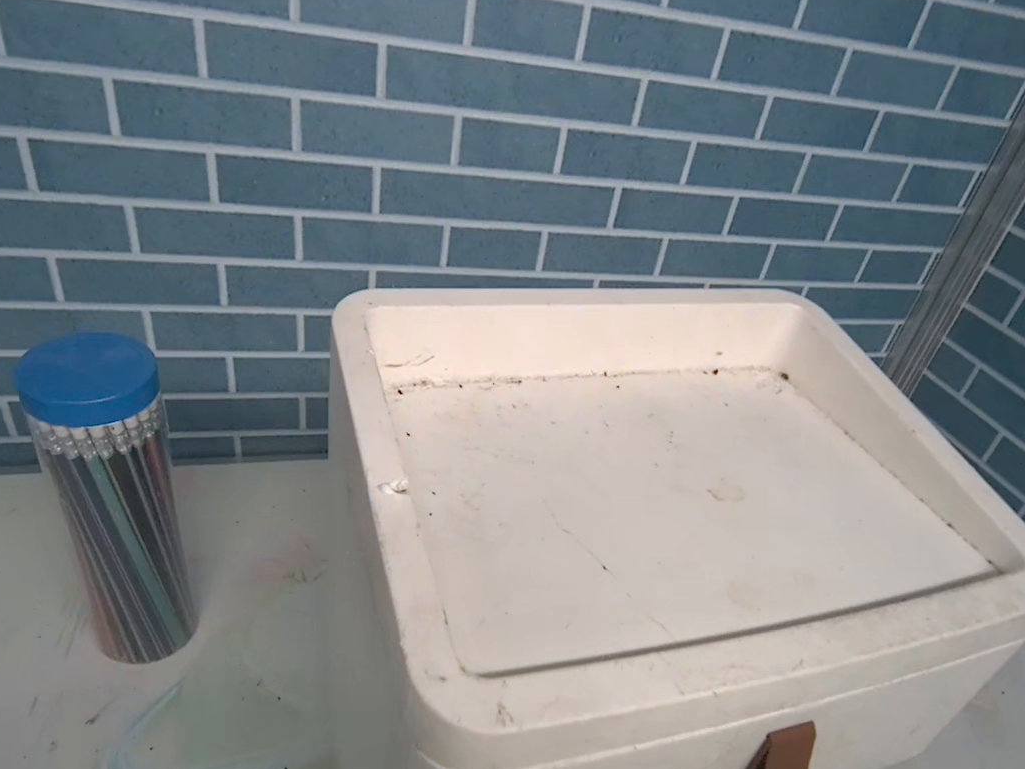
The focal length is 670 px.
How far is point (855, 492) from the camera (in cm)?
30.6
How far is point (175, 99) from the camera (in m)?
0.47
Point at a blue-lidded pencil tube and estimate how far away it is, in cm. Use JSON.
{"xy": [89, 375], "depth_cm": 35.4}
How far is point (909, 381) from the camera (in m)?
0.80
